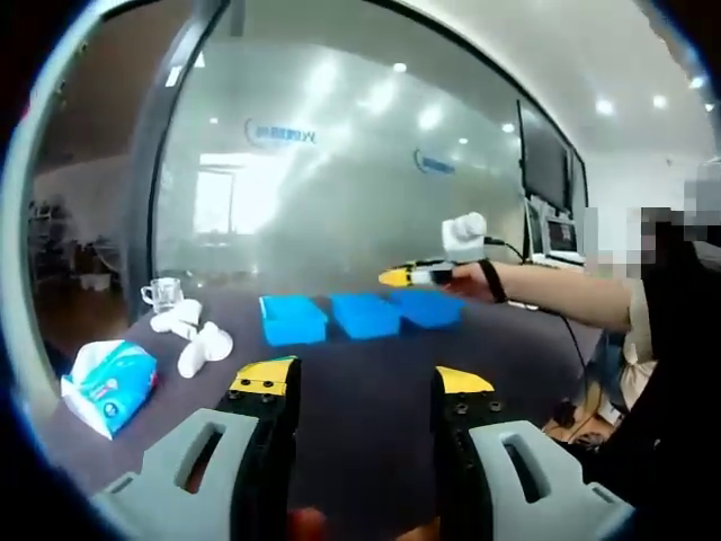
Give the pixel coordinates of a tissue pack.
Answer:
(110, 384)

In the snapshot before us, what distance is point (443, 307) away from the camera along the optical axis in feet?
1.76

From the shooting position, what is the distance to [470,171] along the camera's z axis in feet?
3.42

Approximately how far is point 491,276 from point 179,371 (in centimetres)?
48.9

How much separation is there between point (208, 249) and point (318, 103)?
600 mm

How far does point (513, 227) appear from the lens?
1.28 metres

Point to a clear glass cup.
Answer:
(163,294)

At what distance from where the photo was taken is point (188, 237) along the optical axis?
1.868 feet

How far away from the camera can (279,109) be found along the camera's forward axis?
631 mm

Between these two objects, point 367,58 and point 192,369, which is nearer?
point 192,369

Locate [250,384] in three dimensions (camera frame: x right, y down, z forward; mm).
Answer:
(-46, 49, 77)

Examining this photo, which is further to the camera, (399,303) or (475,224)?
(399,303)

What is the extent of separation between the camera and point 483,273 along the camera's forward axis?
12.90 inches

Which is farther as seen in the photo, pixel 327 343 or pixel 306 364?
pixel 327 343

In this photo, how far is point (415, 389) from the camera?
295 millimetres

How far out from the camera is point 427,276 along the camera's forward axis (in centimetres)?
37.4

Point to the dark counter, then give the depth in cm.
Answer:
(371, 371), 34.0 cm

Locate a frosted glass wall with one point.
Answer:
[338,192]

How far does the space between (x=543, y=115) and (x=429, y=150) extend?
1.90 m

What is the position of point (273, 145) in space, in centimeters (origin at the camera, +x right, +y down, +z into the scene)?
(-29.6, -36.0, 64.7)

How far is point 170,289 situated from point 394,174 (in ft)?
2.67
